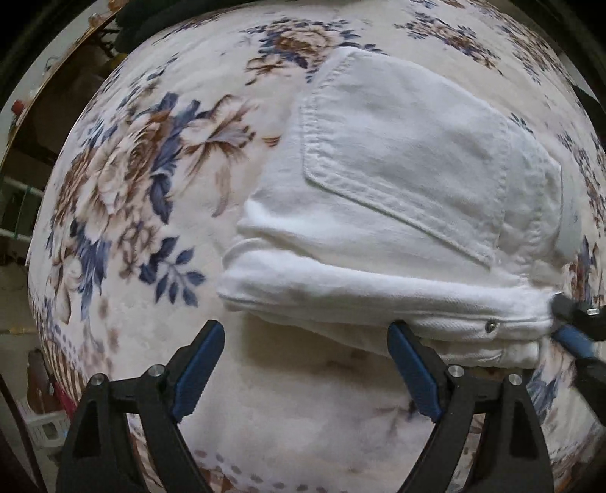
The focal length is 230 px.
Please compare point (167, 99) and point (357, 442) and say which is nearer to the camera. point (357, 442)
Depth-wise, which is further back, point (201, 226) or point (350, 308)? point (201, 226)
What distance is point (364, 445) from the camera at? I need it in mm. around 141 mm
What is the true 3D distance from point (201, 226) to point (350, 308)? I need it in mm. around 138 mm
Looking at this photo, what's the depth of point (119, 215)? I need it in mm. around 195 mm
